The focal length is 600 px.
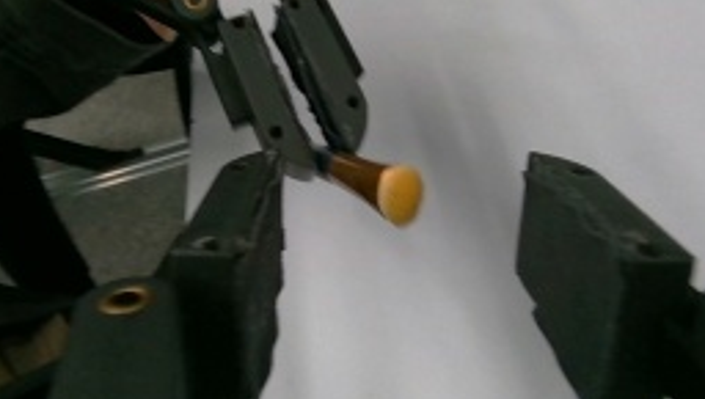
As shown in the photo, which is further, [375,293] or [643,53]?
[643,53]

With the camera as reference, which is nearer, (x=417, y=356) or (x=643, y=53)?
(x=417, y=356)

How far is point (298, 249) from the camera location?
0.868 feet

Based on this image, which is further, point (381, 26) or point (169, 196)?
point (169, 196)

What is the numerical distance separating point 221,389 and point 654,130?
231 mm

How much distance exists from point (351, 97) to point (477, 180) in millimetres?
132

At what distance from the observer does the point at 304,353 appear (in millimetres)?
234

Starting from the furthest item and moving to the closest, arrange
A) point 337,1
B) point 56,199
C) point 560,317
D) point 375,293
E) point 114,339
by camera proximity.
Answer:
point 56,199, point 337,1, point 375,293, point 560,317, point 114,339

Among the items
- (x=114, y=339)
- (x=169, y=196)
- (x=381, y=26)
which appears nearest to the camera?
(x=114, y=339)

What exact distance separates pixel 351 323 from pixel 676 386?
0.17m

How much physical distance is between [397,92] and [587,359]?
24.0 cm

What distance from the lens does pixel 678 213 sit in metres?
0.23

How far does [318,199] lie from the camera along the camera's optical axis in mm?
278

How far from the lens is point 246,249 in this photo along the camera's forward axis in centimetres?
7.3

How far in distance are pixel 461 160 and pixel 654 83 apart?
93 millimetres

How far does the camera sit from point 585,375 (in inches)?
3.26

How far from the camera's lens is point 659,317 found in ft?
0.24

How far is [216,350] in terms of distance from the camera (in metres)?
0.07

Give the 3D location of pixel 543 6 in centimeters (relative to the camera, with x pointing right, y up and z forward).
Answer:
(10.4, 10.5, 31.8)

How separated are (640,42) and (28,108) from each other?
30.0 centimetres

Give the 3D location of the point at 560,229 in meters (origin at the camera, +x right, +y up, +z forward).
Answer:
(0.030, -0.004, 0.087)

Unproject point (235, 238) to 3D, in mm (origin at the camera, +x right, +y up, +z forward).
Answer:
(-15, -5, 75)

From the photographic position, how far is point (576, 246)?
8.2 centimetres
